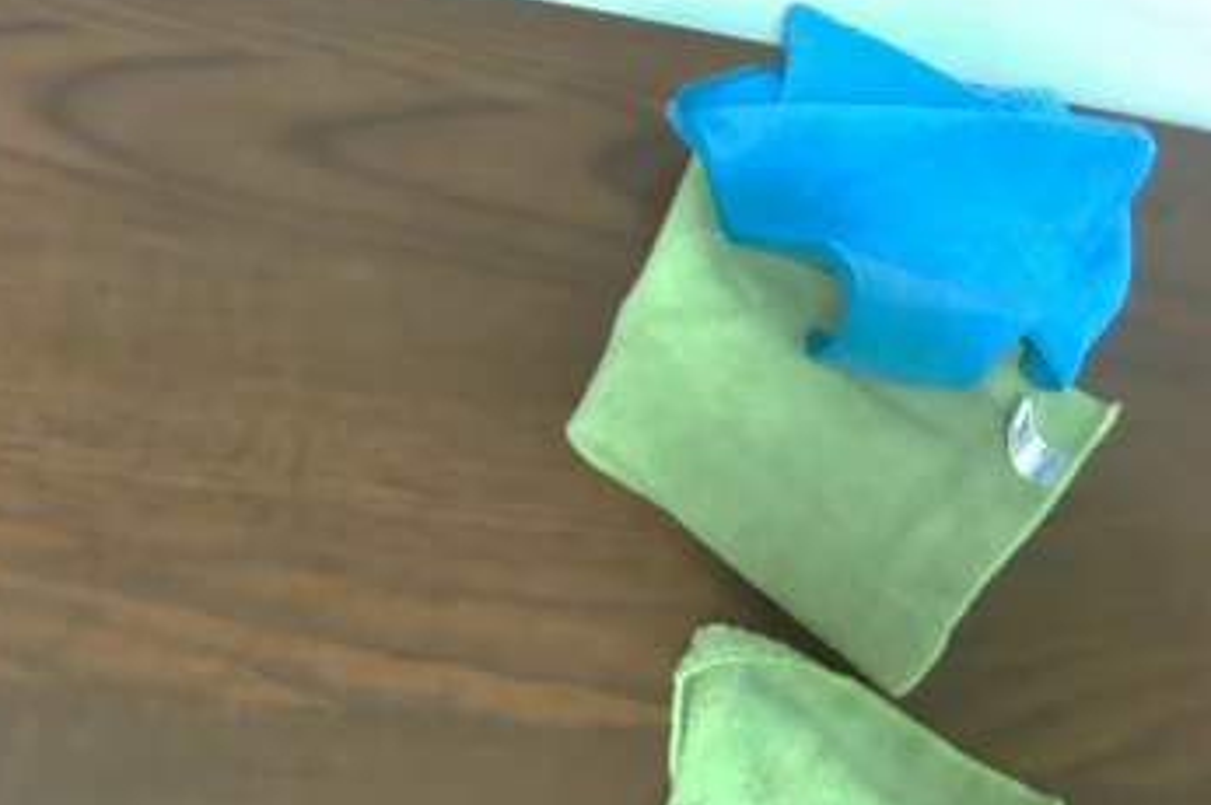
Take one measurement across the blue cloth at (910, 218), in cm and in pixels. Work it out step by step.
Real size ≈ 20.7 cm
Edges: (683, 137), (1125, 295)
Size in the image = √((1125 − 683)² + (295 − 137)²) = 469 px
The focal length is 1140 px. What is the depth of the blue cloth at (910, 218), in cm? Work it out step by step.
Distance = focal length × real size / size in the image = 1140 × 20.7 / 469 = 50.3 cm
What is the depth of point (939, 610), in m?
0.45
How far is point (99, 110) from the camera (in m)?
0.47
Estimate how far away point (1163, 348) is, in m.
0.53
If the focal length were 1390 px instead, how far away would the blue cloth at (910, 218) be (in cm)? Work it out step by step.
Distance = focal length × real size / size in the image = 1390 × 20.7 / 469 = 61.3 cm
